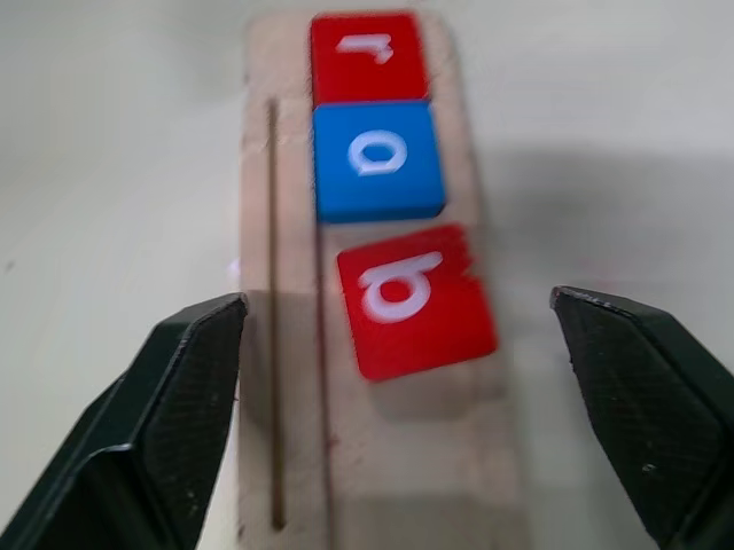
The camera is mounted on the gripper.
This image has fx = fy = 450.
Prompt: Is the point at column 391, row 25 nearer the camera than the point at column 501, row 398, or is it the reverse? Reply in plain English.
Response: Looks like the point at column 501, row 398.

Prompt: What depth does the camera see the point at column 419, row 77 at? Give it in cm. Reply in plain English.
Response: Somewhere near 13.2cm.

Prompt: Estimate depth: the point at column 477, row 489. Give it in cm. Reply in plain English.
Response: I'd say 11.0cm.

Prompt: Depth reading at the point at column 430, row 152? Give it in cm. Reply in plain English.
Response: 12.4cm.

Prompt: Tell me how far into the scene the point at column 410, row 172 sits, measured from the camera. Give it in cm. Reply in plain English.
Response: The depth is 12.1cm.

